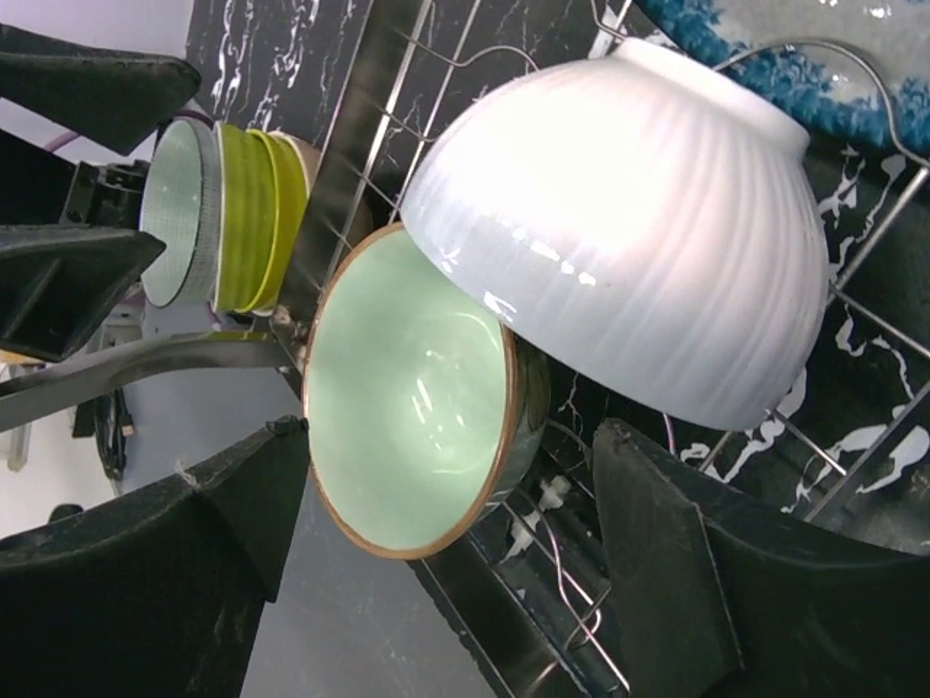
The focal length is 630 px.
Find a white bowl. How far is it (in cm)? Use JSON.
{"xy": [608, 210], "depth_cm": 12.8}
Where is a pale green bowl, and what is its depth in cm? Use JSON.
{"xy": [425, 381], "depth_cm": 26.4}
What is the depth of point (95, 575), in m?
0.07
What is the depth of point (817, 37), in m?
0.17
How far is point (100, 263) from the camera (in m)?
0.23
